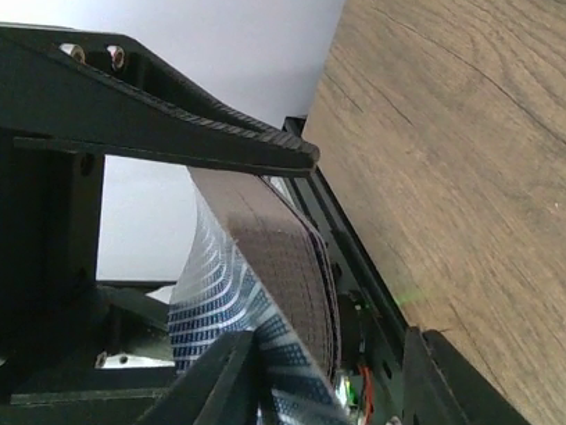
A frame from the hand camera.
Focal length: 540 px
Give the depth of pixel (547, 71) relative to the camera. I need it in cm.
29.0 cm.
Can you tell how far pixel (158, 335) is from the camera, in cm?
17.7 cm.
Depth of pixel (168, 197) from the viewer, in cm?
69.7 cm.
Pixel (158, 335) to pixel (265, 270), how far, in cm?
9.2 cm.
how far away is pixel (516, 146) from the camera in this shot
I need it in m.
0.310 m.
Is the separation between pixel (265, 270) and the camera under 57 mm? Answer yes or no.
No.
